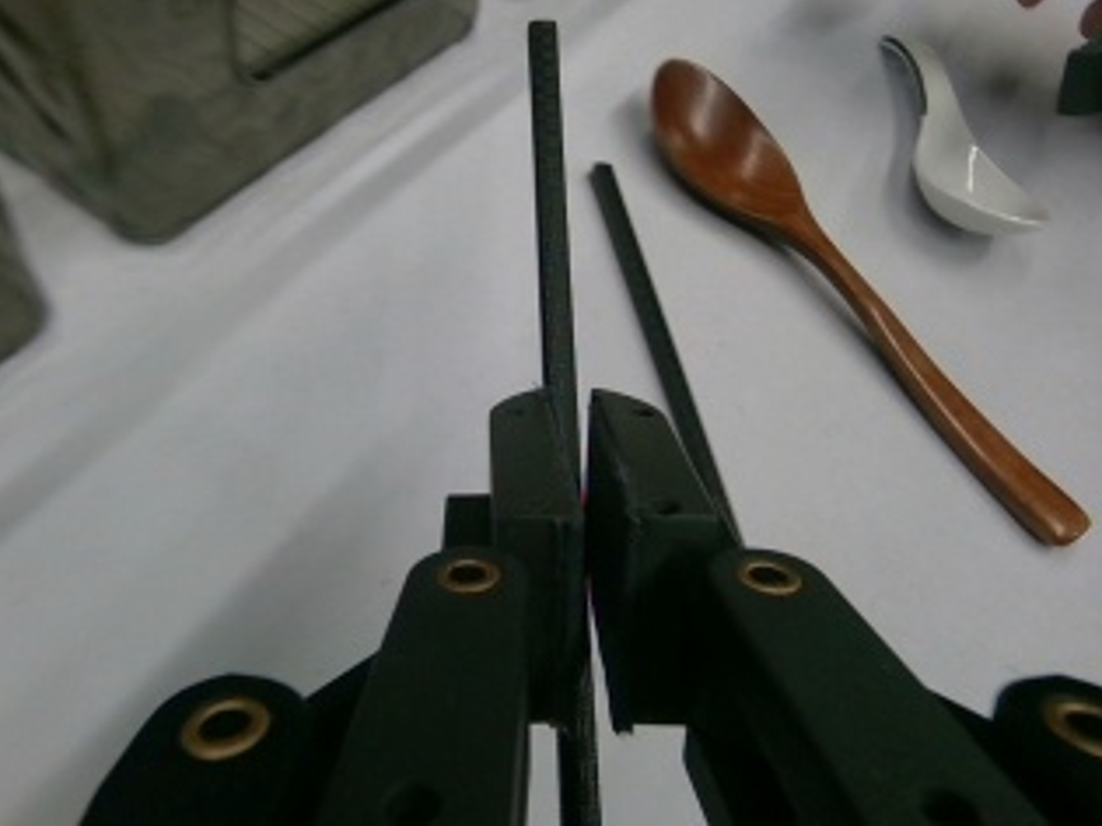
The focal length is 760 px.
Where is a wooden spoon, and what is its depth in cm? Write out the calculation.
Pixel: (729, 159)
Opposite edges: (654, 81), (1087, 519)
Size in pixels = √((1087 - 654)² + (519 - 81)²) = 616 px
True size ≈ 17.7 cm
Depth = focal length · true size / size in pixels = 760 · 17.7 / 616 = 21.8 cm
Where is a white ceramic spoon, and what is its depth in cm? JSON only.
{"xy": [974, 197], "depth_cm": 26.0}
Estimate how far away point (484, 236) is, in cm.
21.7
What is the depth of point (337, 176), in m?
0.22
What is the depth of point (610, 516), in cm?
8.6
